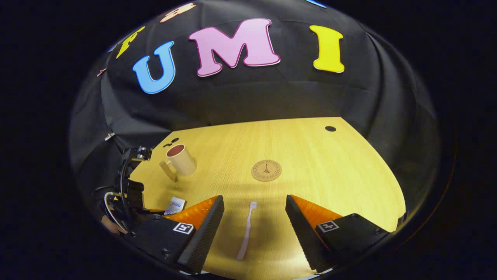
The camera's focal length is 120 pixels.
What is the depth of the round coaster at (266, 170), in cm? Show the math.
True span: about 8.8 cm
Edge pixels: (251, 170), (281, 170)
Span in the image = 281 - 251 = 30 px
Depth = focal length * true span / span in the image = 120 * 8.8 / 30 = 35.2 cm
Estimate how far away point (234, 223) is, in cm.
22.5
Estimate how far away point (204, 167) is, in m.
0.42
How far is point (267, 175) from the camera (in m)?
0.34
